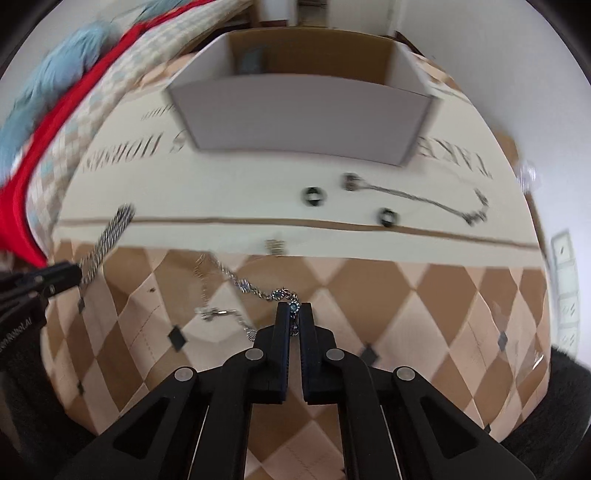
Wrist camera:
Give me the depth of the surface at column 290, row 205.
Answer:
Estimated at 15.1cm.
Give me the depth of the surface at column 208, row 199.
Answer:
Estimated at 15.6cm.
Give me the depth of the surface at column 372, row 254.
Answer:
Estimated at 13.9cm.
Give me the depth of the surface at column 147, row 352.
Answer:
Estimated at 12.2cm.
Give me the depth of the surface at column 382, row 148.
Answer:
Estimated at 14.5cm.
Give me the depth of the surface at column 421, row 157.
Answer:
Estimated at 16.3cm.
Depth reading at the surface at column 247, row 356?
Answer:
About 7.2cm from the camera.
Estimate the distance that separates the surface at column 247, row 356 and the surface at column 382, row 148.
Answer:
Looks like 15.6cm.
